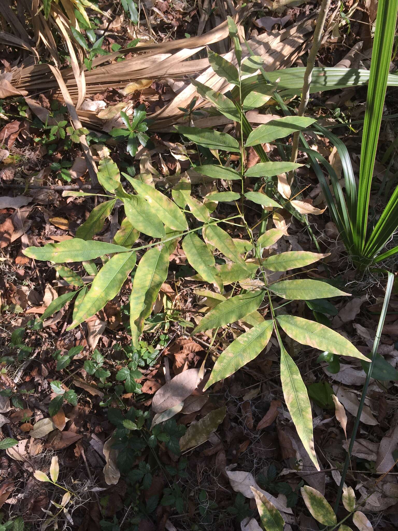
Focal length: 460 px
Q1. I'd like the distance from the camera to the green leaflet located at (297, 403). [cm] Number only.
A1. 43.3

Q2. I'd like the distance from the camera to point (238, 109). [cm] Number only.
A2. 55.8

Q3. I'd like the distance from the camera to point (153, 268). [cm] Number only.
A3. 46.0

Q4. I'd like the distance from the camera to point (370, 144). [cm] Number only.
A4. 57.3

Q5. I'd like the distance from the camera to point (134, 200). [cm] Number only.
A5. 46.9

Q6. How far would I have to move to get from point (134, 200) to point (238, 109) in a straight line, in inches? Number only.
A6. 7.3

